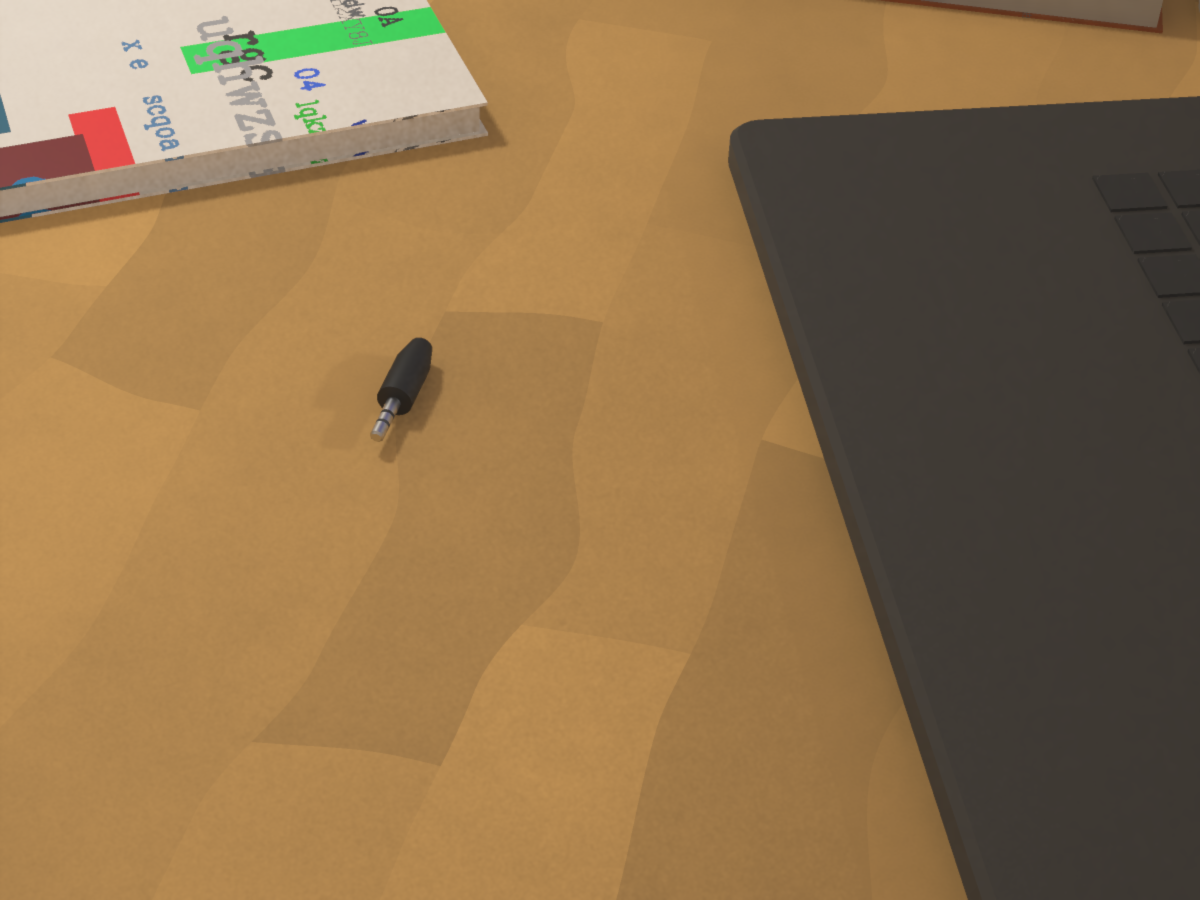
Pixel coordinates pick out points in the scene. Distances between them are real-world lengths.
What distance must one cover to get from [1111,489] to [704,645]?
10.4 cm

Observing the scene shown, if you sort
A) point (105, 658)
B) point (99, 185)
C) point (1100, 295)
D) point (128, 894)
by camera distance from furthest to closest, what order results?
point (99, 185) > point (1100, 295) > point (105, 658) > point (128, 894)

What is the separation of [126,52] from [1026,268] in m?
0.27

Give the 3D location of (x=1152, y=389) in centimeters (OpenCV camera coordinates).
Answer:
(13.5, -1.5, 50.4)

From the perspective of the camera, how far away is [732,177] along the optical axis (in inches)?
22.97

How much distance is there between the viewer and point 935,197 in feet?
1.84

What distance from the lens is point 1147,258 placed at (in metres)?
0.54

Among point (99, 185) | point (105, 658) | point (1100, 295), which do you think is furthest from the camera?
point (99, 185)

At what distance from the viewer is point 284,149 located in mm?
579

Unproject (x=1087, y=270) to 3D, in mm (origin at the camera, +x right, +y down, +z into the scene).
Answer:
(128, -47, 539)

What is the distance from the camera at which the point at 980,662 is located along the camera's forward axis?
1.428 feet

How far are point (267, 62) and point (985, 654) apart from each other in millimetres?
291

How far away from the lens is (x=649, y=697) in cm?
44.1

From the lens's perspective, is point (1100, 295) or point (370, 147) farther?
point (370, 147)

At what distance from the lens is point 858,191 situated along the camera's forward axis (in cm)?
56.3

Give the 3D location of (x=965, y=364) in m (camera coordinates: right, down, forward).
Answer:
(0.090, -0.021, 0.509)

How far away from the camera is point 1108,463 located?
0.48 meters

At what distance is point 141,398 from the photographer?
1.669 ft

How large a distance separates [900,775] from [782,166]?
205 millimetres

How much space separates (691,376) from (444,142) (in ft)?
0.40

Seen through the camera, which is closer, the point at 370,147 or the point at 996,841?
the point at 996,841

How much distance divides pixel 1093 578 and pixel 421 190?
225 mm

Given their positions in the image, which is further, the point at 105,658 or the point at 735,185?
the point at 735,185
